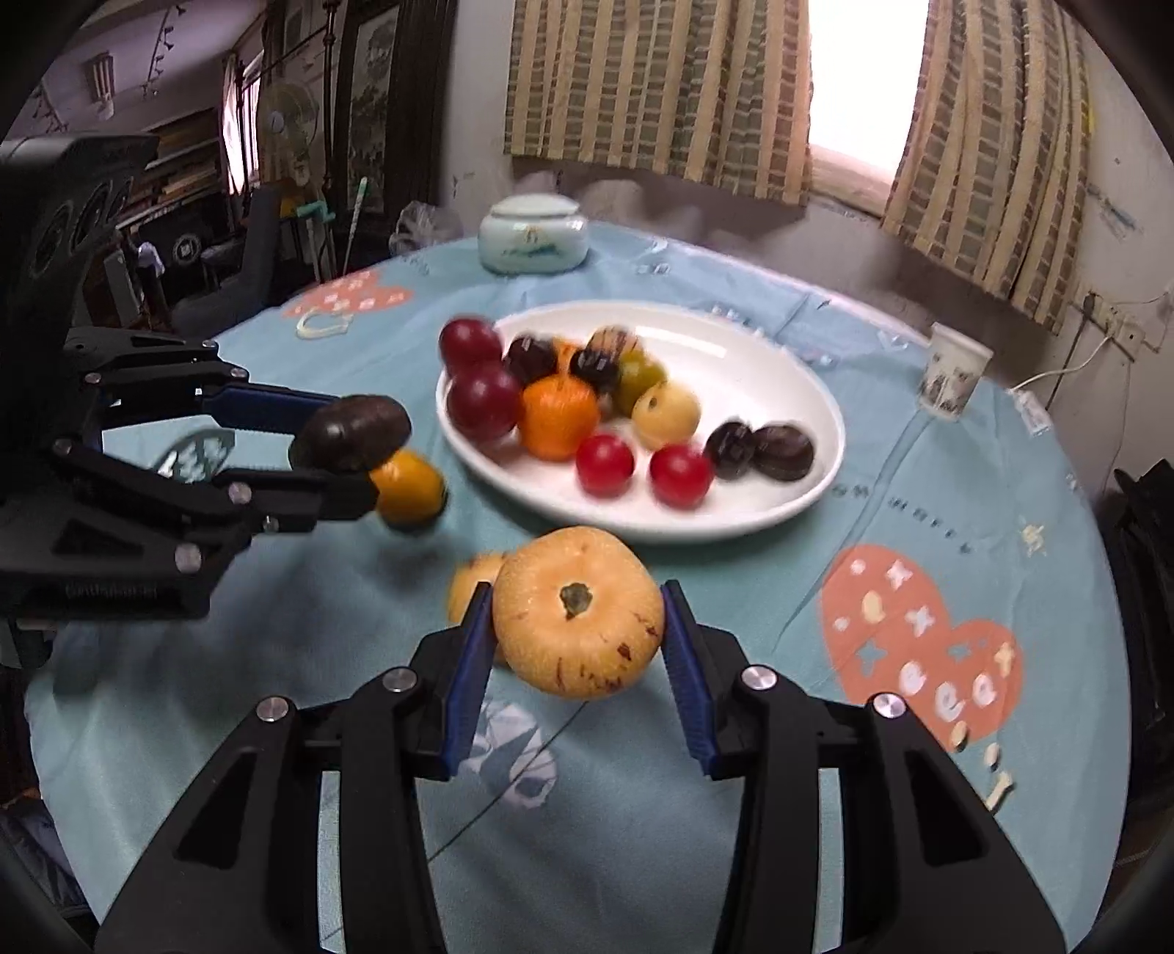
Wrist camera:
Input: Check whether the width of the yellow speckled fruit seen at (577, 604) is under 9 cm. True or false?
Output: True
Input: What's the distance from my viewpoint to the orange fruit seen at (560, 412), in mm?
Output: 232
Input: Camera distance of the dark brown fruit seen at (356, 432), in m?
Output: 0.124
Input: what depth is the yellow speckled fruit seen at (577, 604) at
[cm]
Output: 10.3
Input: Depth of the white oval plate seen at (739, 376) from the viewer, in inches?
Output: 12.7
